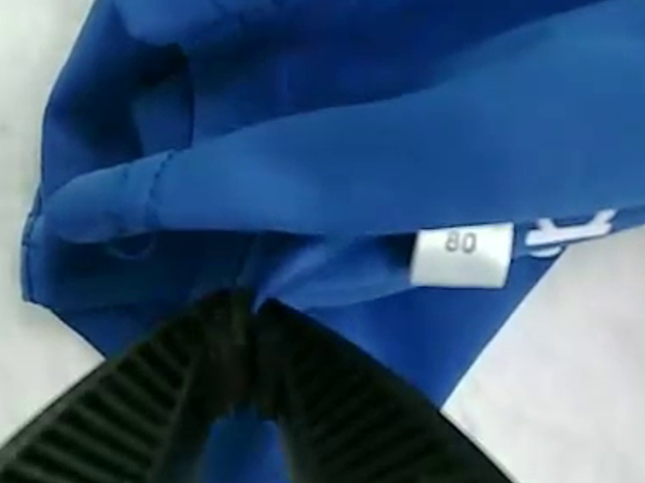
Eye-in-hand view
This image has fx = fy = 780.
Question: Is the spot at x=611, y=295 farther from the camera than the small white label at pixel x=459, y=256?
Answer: Yes

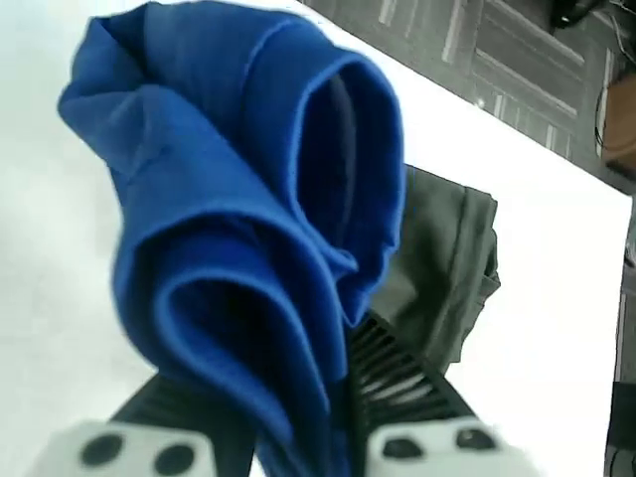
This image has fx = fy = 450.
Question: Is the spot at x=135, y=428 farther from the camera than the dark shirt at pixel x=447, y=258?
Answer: No

